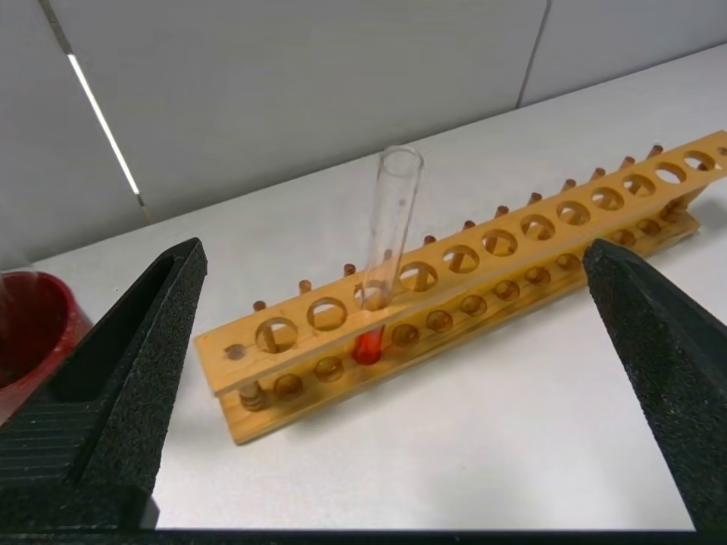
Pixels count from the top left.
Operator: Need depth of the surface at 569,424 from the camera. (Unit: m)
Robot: 0.326
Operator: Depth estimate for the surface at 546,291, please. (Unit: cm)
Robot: 37.2
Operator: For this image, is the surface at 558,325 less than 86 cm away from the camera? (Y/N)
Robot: Y.
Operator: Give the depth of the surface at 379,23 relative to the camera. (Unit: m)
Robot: 0.388
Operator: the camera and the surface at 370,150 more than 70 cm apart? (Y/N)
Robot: N.
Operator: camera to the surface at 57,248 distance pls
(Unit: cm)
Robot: 41.3
